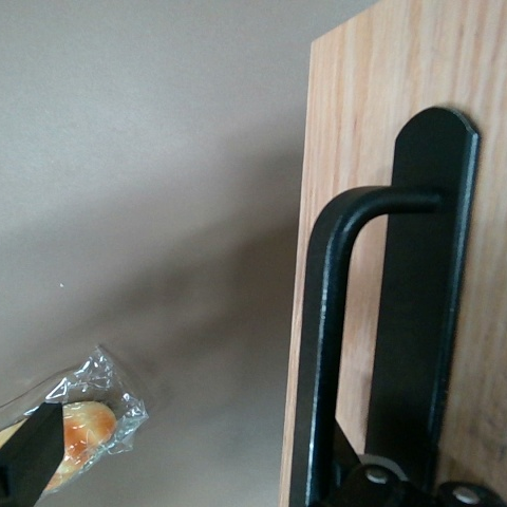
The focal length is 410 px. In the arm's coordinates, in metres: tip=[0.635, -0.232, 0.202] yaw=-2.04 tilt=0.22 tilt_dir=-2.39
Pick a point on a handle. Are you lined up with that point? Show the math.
Handle: pixel (326, 349)
Spot straight below the gripper: (147, 265)
Gap right in the image ≈ 0.030 m
Gap up in the image ≈ 0.043 m (as if seen from straight overhead; perspective puts the point's pixel below the landing spot)
Image right, in the arm's axes = (cos(yaw), sin(yaw)) = (cos(-2.04), sin(-2.04)) = (-0.452, -0.892)
Image up, in the arm's axes = (-sin(yaw), cos(yaw)) = (0.892, -0.452)
Move = gap right * image right + gap up * image up = 0.030 * (-0.452, -0.892) + 0.043 * (0.892, -0.452) = (0.025, -0.046) m
New position = tip + move = (0.635, -0.232) + (0.025, -0.046) = (0.660, -0.278) m
Length of the move = sqrt(0.025^2 + (-0.046)^2) = 0.052 m
Lined up (within 0.02 m)? 0.052 >= 0.02, so no
